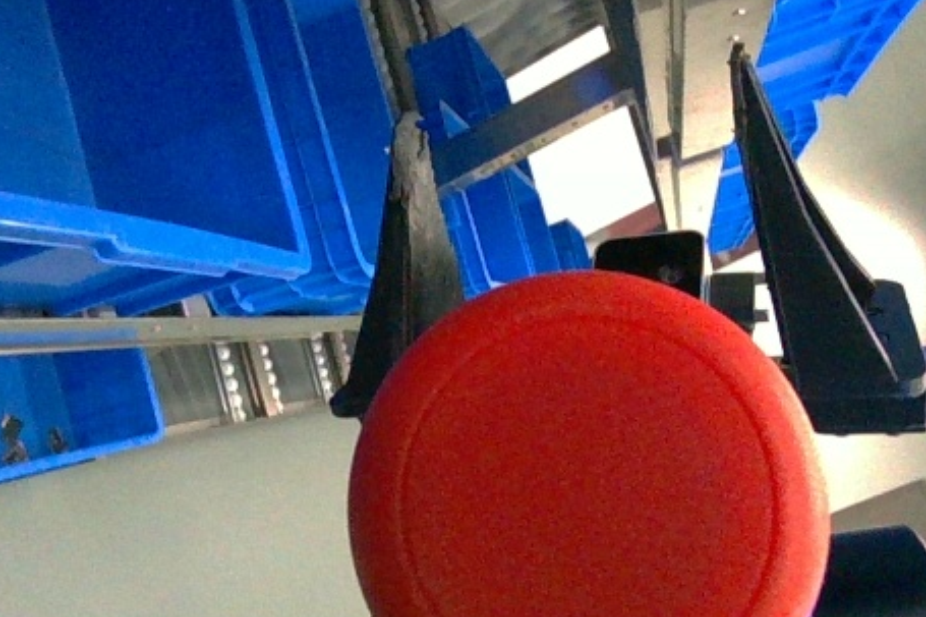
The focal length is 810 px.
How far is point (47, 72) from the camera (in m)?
0.618
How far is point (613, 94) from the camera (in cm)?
93.9
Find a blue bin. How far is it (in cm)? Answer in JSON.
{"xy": [66, 139], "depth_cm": 61.1}
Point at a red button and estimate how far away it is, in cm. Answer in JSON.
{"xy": [589, 501], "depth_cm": 6.2}
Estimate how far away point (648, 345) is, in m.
0.063
